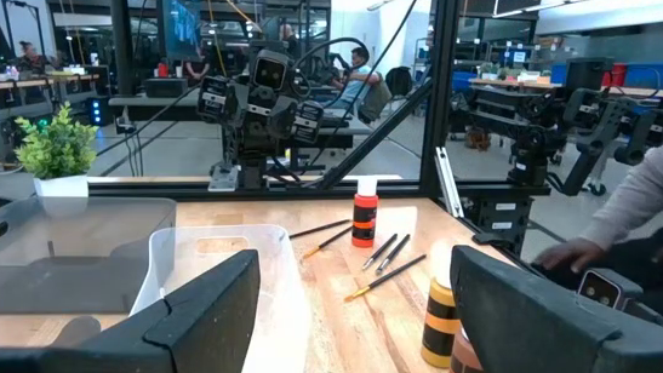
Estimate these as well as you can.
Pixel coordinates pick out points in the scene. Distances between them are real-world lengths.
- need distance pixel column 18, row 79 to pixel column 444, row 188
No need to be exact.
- ~15 ft
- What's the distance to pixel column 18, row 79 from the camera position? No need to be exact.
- ~12 ft
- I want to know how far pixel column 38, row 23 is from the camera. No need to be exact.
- ~13 ft
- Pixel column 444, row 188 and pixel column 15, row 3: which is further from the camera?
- pixel column 15, row 3
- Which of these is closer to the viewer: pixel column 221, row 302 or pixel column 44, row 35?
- pixel column 221, row 302
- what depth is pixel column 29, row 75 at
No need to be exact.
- ~13 ft
